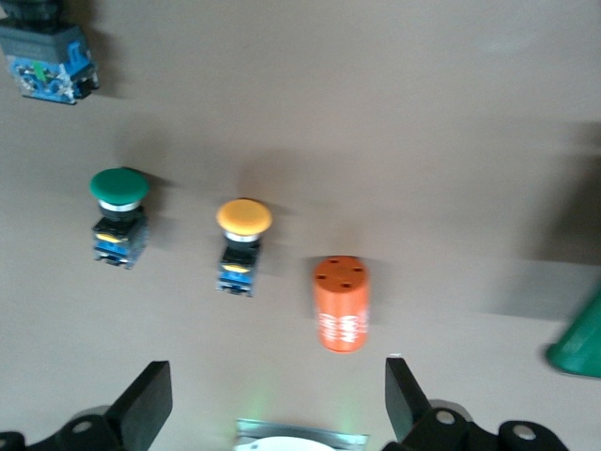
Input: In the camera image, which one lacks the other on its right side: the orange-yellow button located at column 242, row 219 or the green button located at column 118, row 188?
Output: the orange-yellow button
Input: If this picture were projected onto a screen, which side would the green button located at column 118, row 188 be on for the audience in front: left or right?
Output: left
